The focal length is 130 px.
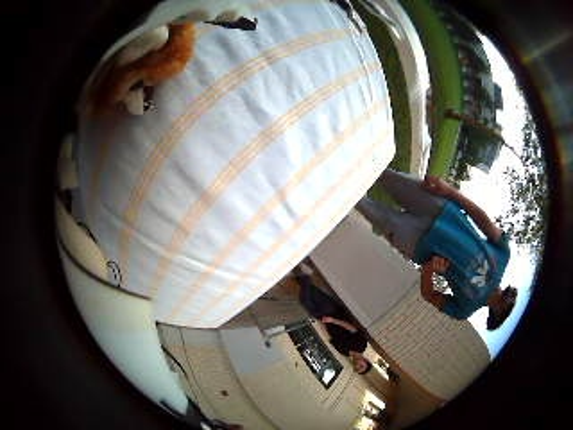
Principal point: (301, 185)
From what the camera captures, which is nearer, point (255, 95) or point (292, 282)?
point (255, 95)

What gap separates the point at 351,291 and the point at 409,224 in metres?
1.11

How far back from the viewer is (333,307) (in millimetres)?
1260

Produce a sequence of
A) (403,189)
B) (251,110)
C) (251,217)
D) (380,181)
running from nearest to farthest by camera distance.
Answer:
(251,110)
(251,217)
(403,189)
(380,181)

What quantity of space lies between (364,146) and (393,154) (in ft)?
0.45

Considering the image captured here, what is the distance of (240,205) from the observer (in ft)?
0.47

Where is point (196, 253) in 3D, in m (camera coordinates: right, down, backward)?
(-0.131, 0.070, -0.138)

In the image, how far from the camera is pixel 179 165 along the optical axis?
0.09m

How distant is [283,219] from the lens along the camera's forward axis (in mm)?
188

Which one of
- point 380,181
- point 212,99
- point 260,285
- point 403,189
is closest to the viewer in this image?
point 212,99

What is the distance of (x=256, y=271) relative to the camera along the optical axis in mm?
215

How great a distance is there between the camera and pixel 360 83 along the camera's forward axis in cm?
14.0

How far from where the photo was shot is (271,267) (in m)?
0.23

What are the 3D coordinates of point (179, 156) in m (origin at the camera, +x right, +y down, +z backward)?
(-0.103, -0.037, -0.090)

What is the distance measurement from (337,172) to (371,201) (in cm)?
72.2

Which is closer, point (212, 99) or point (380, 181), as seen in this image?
point (212, 99)

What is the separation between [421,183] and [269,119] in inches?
30.18

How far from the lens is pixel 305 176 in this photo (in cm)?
17.1

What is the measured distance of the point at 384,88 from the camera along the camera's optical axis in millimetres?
163

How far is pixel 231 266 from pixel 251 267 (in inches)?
1.40

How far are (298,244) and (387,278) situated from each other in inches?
56.81

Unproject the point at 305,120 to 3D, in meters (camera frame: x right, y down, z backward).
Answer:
(0.007, -0.085, -0.134)

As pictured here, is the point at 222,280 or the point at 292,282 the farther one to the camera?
the point at 292,282
